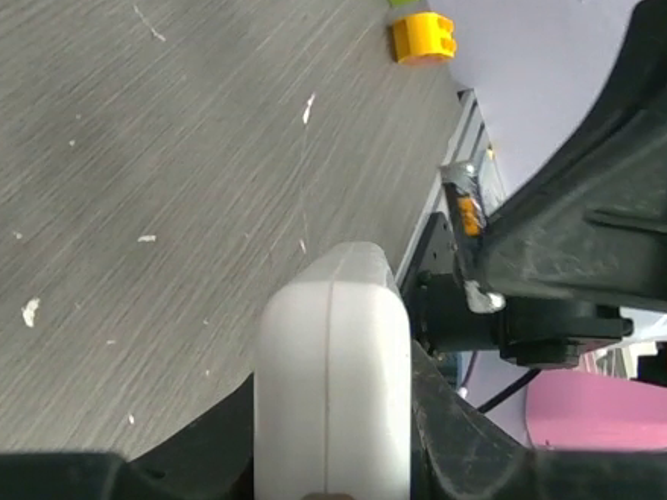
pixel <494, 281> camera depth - 7 in.
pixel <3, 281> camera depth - 9 in.
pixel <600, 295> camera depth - 7 in.
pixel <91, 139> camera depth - 11 in.
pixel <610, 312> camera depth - 17 in.
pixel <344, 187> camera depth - 18 in.
